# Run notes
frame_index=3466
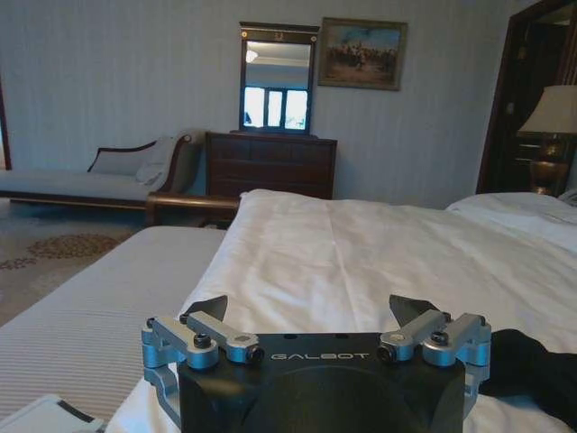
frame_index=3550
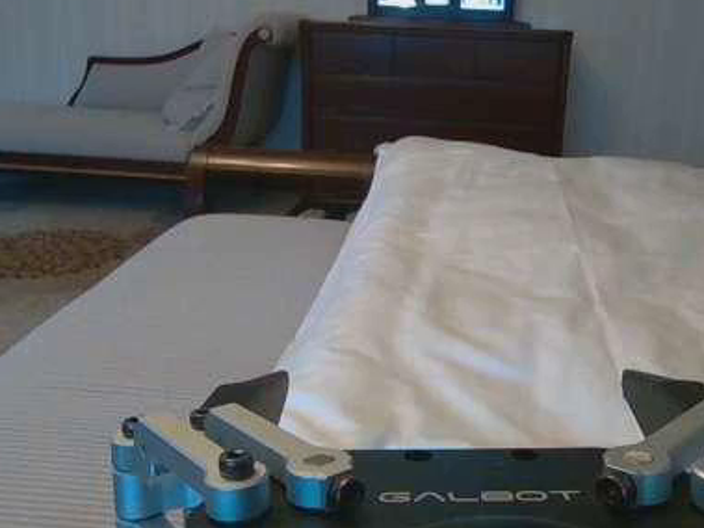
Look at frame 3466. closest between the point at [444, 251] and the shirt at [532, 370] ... the shirt at [532, 370]
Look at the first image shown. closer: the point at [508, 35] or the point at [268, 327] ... the point at [268, 327]
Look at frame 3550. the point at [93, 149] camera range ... 3.10 meters
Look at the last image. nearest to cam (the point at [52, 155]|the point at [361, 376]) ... the point at [361, 376]
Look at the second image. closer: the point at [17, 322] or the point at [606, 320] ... the point at [606, 320]
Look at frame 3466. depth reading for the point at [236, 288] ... 0.69 meters
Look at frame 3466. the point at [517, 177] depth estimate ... 3.36 meters
